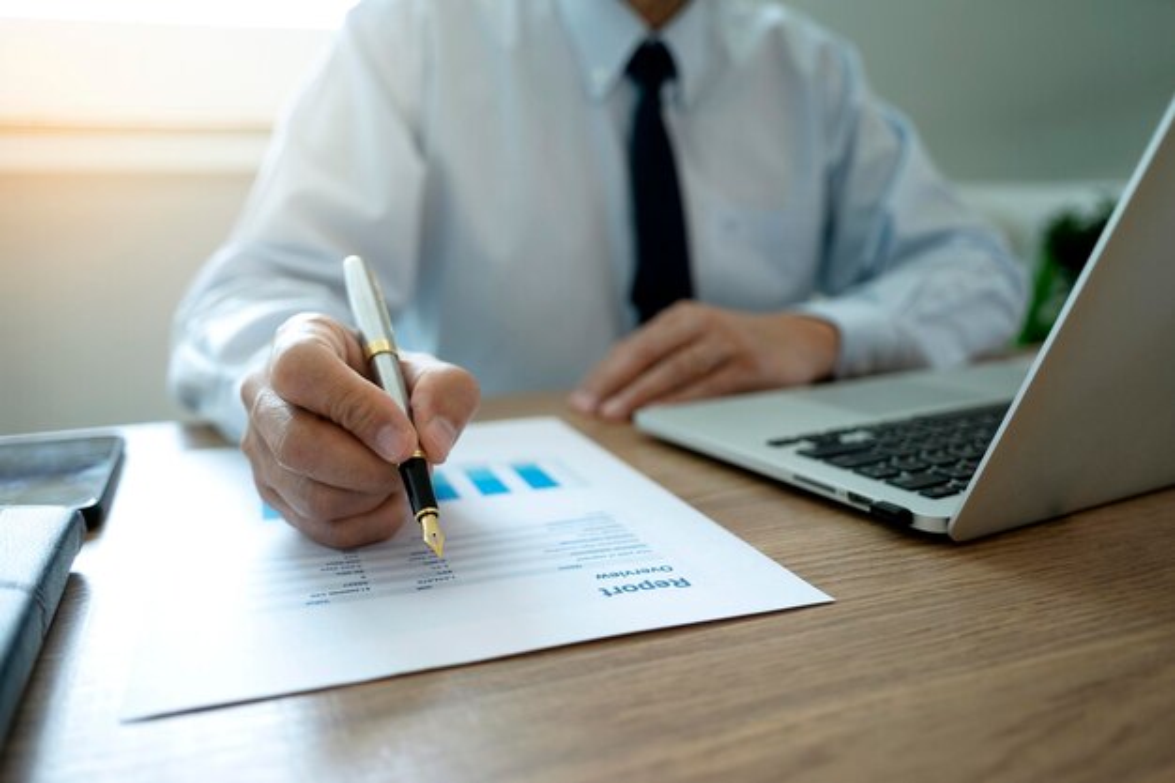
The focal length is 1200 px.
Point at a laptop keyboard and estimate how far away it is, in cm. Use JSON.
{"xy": [909, 449], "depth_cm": 51.1}
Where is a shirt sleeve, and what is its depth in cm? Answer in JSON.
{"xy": [903, 243], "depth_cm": 93.8}
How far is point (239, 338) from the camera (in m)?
0.614
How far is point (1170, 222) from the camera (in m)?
0.403
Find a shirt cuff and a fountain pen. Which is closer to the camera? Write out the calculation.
Shirt cuff: at (864, 337), depth: about 75.9 cm
Fountain pen: at (393, 387), depth: about 46.0 cm
Compare the depths: 46.0 < 75.9
Closer to the camera: fountain pen
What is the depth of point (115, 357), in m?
1.067
